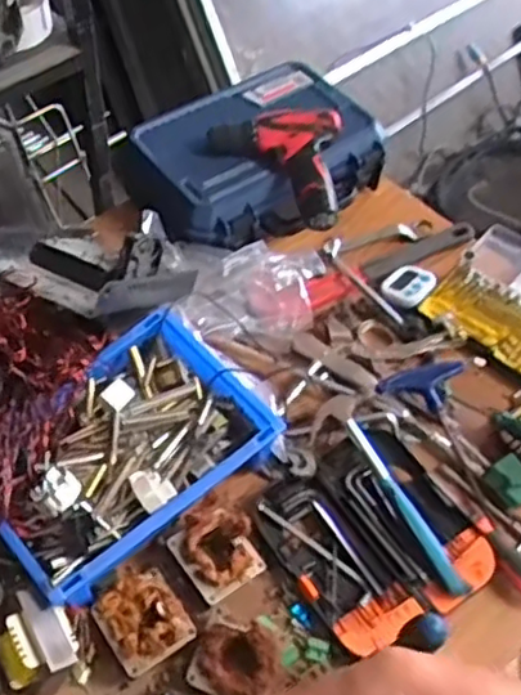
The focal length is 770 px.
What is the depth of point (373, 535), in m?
0.851
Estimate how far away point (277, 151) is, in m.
1.037
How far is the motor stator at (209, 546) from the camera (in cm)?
84.2
